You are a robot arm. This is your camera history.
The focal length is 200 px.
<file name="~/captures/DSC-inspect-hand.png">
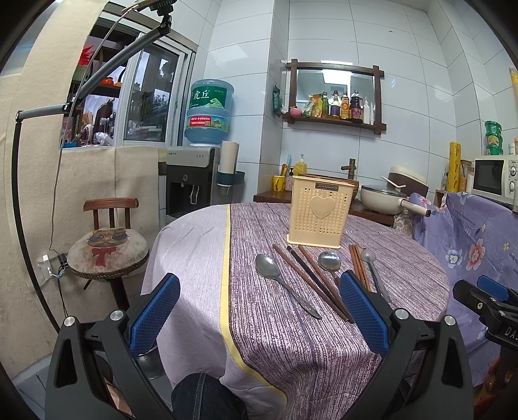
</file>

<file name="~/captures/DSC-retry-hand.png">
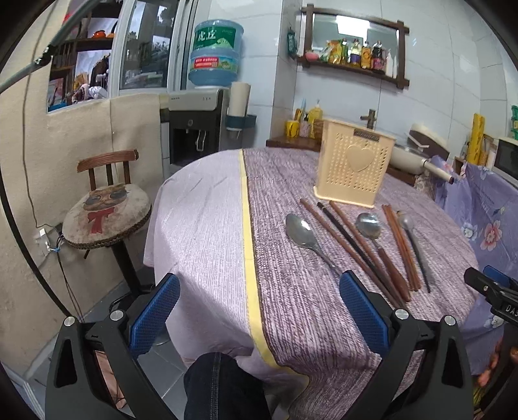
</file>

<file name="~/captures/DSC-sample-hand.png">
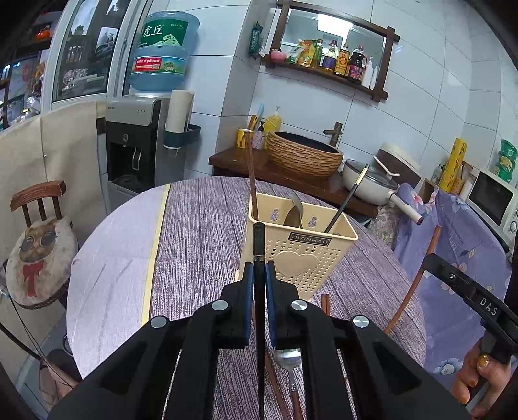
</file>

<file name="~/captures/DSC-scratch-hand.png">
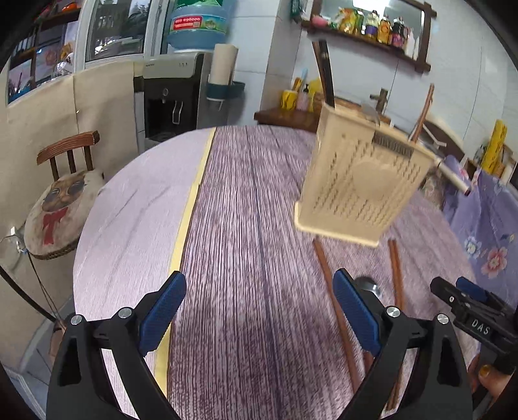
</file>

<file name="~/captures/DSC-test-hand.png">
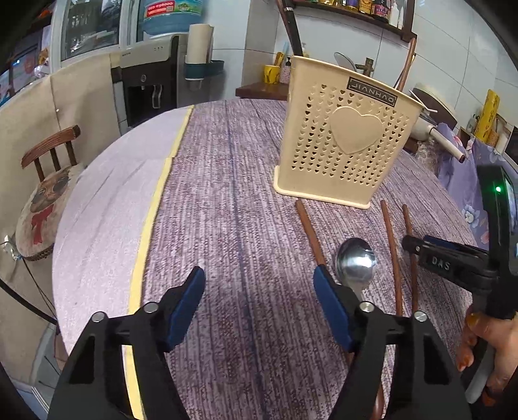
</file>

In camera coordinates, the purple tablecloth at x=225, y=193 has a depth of 8.7 inches.
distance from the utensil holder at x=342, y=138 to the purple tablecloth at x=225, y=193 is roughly 5.4 inches
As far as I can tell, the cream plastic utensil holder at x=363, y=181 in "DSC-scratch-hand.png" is 7.5 inches from the camera.
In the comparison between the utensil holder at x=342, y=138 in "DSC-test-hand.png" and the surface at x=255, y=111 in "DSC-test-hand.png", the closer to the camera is the utensil holder at x=342, y=138 in "DSC-test-hand.png".
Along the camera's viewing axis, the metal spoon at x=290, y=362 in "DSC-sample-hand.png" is 8.1 inches out.
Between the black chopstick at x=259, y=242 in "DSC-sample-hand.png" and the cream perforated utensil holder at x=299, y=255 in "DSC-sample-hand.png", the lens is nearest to the black chopstick.
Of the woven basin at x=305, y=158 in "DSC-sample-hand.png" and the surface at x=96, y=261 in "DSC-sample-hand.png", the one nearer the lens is the surface at x=96, y=261 in "DSC-sample-hand.png".
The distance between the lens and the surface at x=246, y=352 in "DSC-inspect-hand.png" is 7.3 inches.
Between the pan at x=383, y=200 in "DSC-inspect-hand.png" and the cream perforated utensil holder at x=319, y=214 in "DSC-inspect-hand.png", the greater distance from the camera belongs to the pan.
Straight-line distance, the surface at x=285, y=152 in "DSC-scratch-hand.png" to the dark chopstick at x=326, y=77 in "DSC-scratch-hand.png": 10.8 inches.
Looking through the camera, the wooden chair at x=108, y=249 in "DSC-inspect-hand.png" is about 19.8 inches away.
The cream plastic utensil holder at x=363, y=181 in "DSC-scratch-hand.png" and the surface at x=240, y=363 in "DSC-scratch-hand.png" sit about 8.3 inches from each other.
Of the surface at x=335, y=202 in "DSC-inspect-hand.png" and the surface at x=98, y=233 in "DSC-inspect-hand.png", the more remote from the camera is the surface at x=98, y=233 in "DSC-inspect-hand.png".
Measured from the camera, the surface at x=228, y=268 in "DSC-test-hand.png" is 6.3 inches away.
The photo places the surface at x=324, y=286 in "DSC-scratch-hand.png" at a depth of 7.6 inches.
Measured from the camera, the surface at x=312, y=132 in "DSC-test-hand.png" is 6.8 inches away.
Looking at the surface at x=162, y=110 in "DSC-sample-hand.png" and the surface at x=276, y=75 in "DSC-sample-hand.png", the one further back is the surface at x=276, y=75 in "DSC-sample-hand.png".
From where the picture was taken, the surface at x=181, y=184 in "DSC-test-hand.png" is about 8.8 inches away.
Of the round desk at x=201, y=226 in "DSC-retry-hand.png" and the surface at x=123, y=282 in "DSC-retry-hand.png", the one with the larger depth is the surface at x=123, y=282 in "DSC-retry-hand.png".
